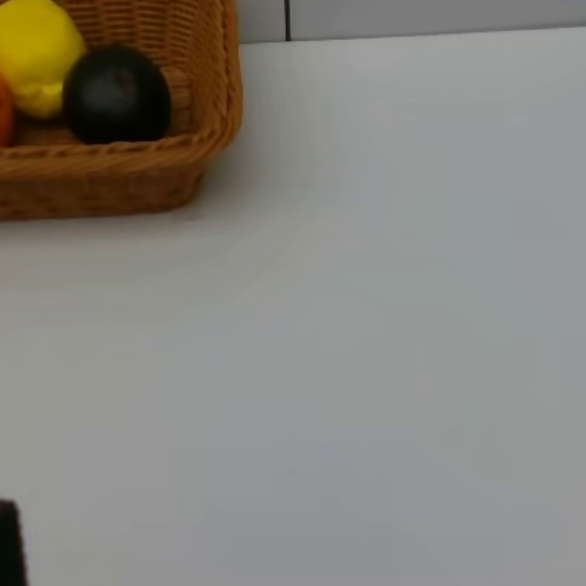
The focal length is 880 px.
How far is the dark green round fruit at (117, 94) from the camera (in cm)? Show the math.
True size: about 6.1 cm
Edges: (64, 94), (170, 94)
Apparent size = 170 - 64 = 106 px
Depth = focal length * true size / apparent size = 880 * 6.1 / 106 = 50.6 cm
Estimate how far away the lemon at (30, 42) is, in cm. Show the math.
True size: about 6.4 cm
Edges: (6, 3), (61, 90)
Apparent size = sqrt((61 - 6)^2 + (90 - 3)^2) = 103 px
Depth = focal length * true size / apparent size = 880 * 6.4 / 103 = 54.7 cm
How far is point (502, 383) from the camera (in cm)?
44.7
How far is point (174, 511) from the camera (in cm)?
40.0
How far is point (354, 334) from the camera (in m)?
0.468
